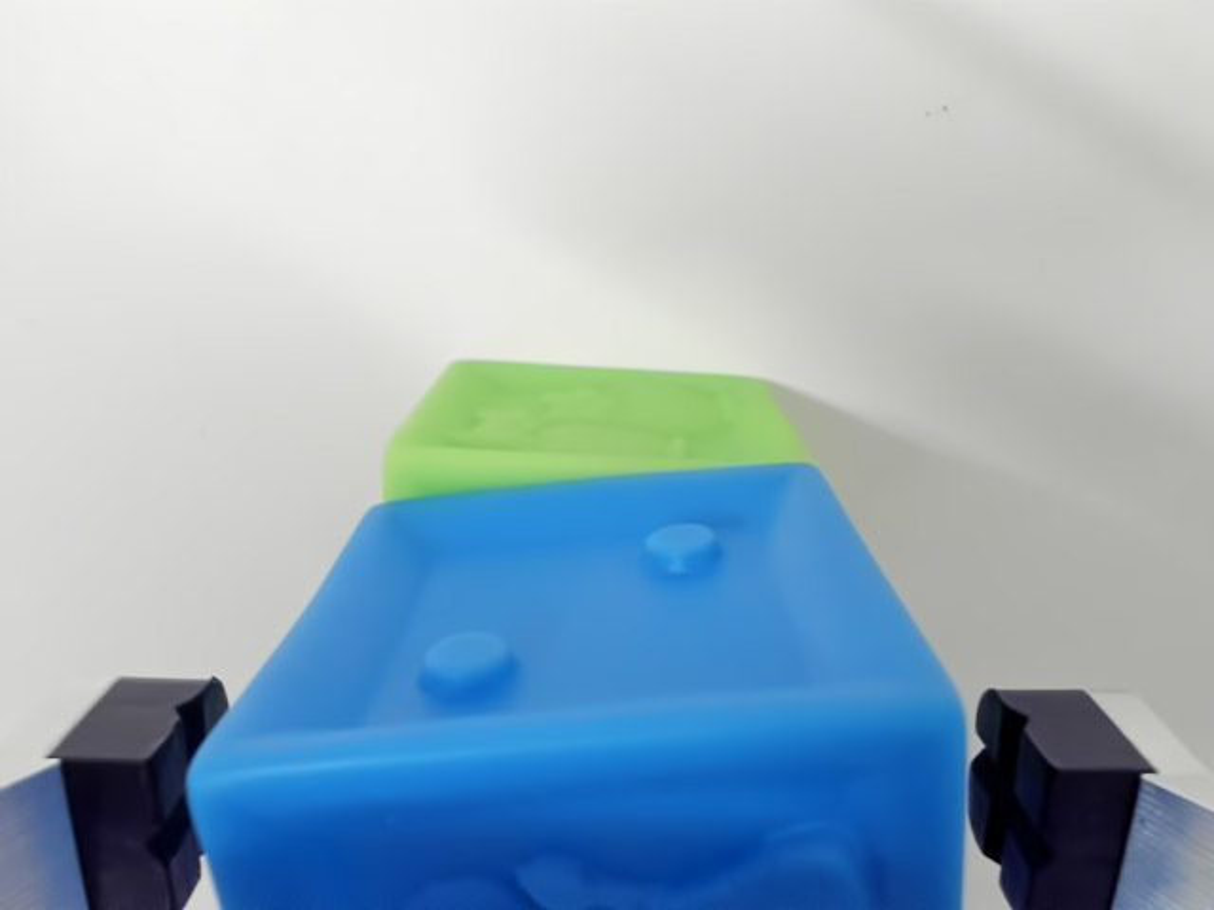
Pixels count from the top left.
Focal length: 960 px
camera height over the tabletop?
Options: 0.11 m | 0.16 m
0.16 m
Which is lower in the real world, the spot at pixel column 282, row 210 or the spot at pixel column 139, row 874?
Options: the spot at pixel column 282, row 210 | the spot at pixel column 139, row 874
the spot at pixel column 282, row 210
